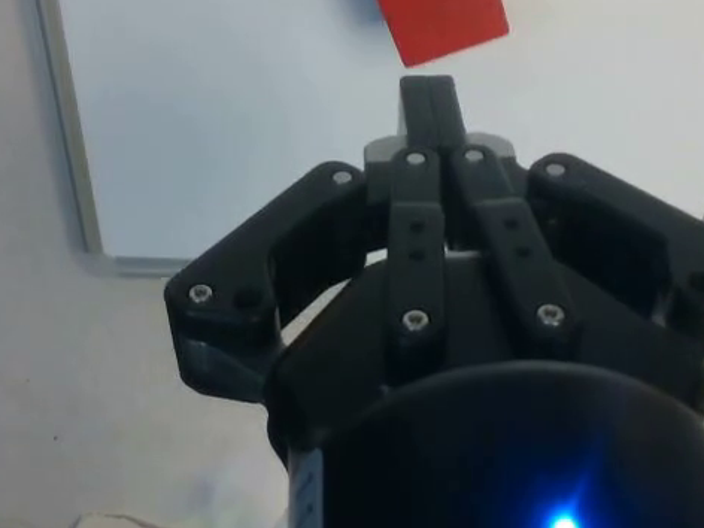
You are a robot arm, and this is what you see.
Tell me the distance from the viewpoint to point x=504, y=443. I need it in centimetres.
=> 11.1 centimetres
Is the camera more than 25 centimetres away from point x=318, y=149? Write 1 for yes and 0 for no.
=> 1
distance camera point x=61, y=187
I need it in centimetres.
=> 53.1 centimetres
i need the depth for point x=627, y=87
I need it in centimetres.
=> 48.9 centimetres
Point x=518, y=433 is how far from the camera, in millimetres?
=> 112 millimetres
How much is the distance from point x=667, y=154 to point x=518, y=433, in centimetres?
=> 44.7 centimetres
